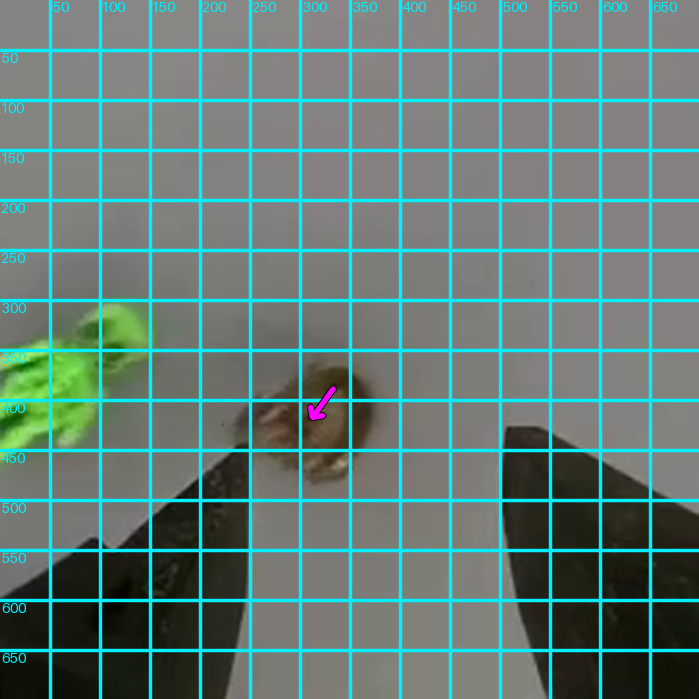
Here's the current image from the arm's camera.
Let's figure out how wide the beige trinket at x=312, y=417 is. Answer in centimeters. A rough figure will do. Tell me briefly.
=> About 2 centimetres, judging by the image.
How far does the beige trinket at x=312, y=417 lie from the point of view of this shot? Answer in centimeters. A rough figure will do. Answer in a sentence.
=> It's roughly 15 centimetres from the lens.
